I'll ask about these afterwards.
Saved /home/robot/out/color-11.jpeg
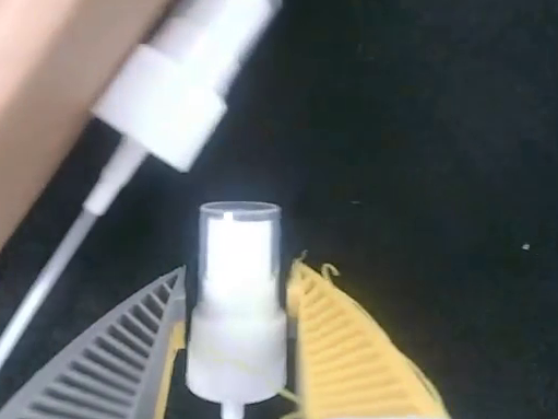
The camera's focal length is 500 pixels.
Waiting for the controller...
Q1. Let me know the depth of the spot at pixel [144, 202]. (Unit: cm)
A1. I'd estimate 13.5 centimetres.

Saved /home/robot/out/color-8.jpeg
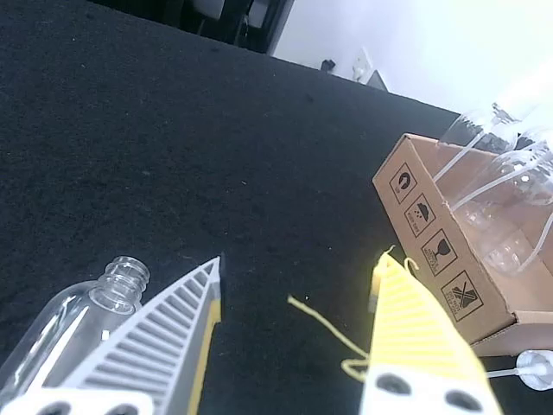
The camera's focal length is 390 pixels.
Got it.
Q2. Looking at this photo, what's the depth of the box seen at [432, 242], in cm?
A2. Depth: 28.3 centimetres.

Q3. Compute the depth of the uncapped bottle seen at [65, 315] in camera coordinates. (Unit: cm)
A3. Somewhere near 18.7 centimetres.

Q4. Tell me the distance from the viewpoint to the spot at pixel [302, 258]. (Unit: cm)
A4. Estimated at 28.7 centimetres.

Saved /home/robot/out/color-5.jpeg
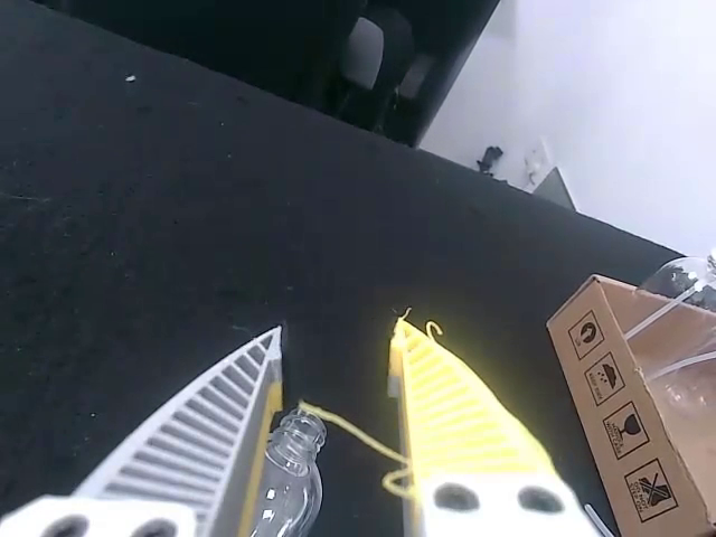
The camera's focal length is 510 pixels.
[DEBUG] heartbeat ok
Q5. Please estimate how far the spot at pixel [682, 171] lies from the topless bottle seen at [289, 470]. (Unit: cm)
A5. About 126.9 centimetres apart.

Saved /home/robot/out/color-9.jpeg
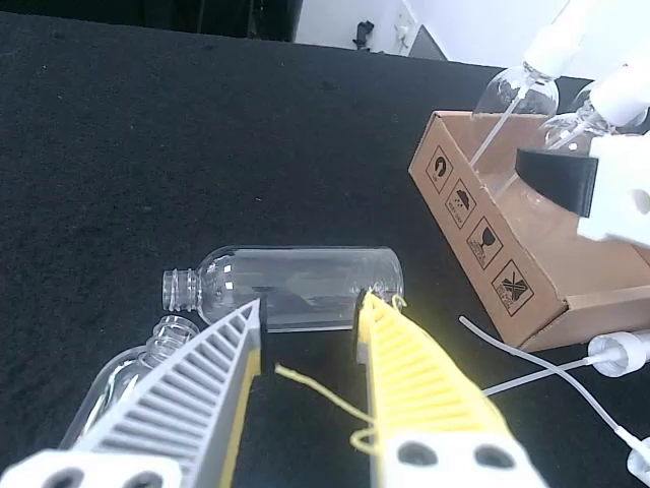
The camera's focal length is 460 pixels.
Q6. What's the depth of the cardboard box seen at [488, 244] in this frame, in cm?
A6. I'd estimate 28.0 centimetres.

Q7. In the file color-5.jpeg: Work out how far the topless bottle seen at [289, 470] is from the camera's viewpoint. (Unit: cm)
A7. I'd say 21.9 centimetres.

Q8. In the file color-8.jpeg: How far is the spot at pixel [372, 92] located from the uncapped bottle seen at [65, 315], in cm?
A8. roughly 43.9 centimetres

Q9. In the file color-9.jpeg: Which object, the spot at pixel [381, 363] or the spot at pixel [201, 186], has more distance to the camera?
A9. The more distant is the spot at pixel [201, 186].

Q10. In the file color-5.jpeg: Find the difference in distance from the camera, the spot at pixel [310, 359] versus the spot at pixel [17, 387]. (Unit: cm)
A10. Roughly 5.9 centimetres farther from the camera.

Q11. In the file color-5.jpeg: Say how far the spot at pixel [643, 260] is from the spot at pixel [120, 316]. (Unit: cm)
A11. approx 46.8 centimetres

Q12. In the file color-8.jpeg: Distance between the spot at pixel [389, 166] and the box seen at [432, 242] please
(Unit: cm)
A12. 8.7 centimetres

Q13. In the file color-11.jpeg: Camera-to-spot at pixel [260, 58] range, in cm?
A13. I'd say 13.2 centimetres.

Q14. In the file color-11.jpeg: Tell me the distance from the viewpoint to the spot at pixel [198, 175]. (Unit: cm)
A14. Around 13.6 centimetres.

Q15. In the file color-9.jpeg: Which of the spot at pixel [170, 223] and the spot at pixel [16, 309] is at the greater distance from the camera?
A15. That's the spot at pixel [170, 223].

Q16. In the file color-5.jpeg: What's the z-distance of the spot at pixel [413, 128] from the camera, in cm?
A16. Estimated at 199.0 centimetres.

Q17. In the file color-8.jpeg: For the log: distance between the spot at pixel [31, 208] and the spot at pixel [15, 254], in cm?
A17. Estimated: 3.2 centimetres.

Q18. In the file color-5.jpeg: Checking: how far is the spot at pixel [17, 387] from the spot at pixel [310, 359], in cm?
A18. I get 12.8 centimetres.

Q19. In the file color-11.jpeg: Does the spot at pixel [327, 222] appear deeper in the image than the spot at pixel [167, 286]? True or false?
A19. True.

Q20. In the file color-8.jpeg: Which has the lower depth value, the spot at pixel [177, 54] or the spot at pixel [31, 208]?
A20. The spot at pixel [31, 208], by the look of it.

